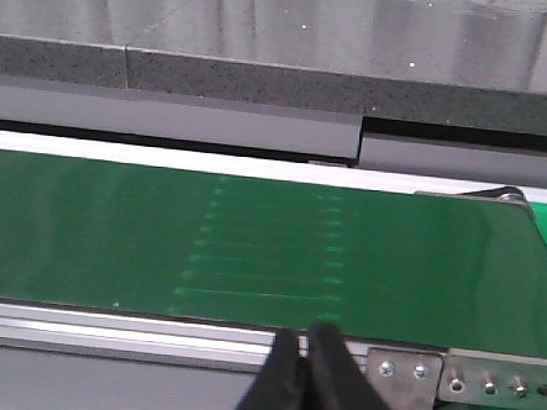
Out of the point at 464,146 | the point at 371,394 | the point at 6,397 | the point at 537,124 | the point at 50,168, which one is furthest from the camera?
the point at 464,146

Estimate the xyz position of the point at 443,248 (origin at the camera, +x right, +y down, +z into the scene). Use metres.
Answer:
(0.098, 0.025, 0.344)

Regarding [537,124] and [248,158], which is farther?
[248,158]

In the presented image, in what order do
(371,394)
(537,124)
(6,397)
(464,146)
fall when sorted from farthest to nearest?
(464,146), (537,124), (6,397), (371,394)

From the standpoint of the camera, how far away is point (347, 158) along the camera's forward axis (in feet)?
1.977

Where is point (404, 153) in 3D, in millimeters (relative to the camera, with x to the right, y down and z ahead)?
(129, -51, 594)

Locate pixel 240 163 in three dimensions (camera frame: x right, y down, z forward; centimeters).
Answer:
(-3.2, -4.0, 58.4)

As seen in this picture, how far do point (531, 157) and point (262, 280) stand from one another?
382mm

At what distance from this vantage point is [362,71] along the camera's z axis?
0.555m

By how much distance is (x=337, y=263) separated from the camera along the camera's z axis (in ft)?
1.067

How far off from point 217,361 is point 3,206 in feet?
0.529

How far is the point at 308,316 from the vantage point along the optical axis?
28.5 cm

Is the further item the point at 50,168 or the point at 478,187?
the point at 478,187

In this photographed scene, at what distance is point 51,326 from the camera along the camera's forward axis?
29.1 centimetres

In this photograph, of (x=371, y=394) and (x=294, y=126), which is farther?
(x=294, y=126)

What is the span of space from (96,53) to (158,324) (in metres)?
0.350

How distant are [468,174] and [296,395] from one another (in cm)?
54.7

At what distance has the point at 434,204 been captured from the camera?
38.9cm

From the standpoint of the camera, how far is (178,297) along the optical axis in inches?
11.55

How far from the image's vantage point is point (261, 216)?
36.3 centimetres

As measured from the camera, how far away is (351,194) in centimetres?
39.4

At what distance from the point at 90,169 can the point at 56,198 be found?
0.041m

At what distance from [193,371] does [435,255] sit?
0.497 ft
